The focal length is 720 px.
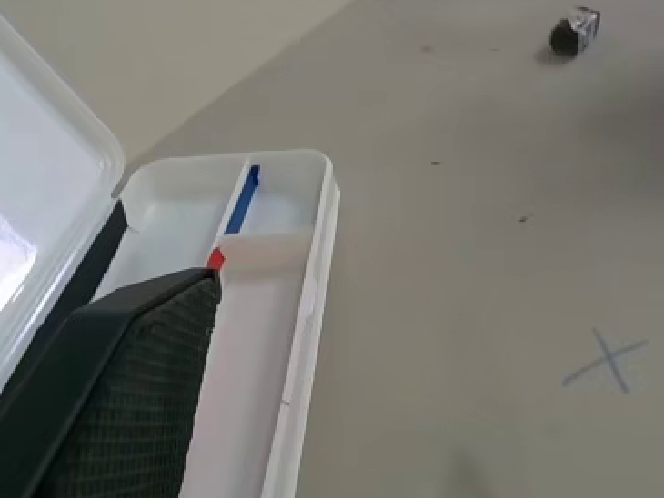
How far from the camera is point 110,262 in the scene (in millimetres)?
284

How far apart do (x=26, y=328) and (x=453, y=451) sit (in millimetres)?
135

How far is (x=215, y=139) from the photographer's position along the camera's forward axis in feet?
1.19

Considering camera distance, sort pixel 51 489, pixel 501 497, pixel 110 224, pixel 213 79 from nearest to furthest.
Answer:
pixel 51 489 < pixel 501 497 < pixel 110 224 < pixel 213 79

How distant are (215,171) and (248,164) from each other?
16 mm

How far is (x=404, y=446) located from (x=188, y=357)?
11.7 centimetres

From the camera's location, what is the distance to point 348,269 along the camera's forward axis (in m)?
0.26

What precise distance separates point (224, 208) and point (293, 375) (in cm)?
12.1

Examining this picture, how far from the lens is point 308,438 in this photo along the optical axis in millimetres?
202

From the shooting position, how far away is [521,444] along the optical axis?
0.19 m

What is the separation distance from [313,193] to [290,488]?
0.476ft

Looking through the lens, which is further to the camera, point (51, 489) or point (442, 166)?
point (442, 166)

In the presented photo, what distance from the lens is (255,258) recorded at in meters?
0.27

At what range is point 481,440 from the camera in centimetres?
19.2

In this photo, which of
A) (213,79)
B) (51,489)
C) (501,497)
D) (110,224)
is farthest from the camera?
(213,79)

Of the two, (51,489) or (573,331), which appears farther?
(573,331)

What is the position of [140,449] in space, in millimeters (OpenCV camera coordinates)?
(-19, 21, 76)

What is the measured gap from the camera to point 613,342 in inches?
8.41

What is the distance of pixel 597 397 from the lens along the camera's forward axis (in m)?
0.20

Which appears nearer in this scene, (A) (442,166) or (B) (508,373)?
(B) (508,373)

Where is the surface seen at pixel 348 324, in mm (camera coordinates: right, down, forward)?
(6, 25, 235)

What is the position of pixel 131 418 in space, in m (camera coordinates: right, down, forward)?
(-0.020, 0.017, 0.073)
